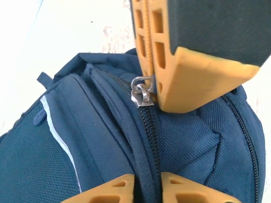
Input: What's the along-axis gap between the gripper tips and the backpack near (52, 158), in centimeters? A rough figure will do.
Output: 5 cm forward.
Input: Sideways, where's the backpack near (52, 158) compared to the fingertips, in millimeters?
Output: 76 mm to the left or so.
